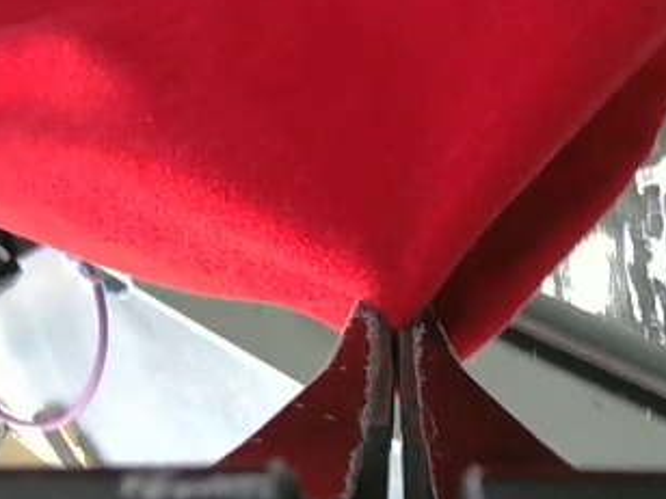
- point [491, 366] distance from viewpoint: 42.0 centimeters
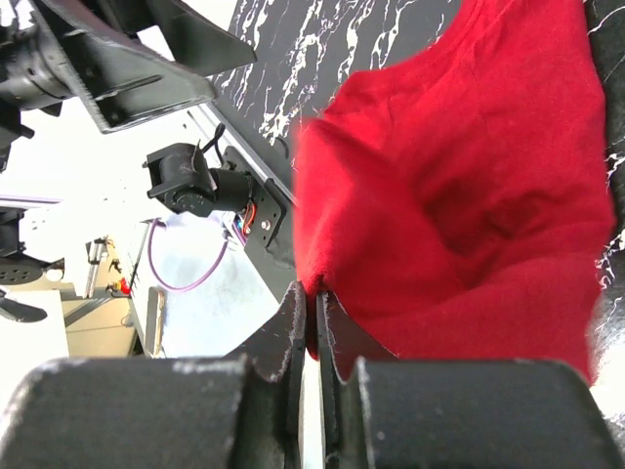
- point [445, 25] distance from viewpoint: 35.8 centimeters
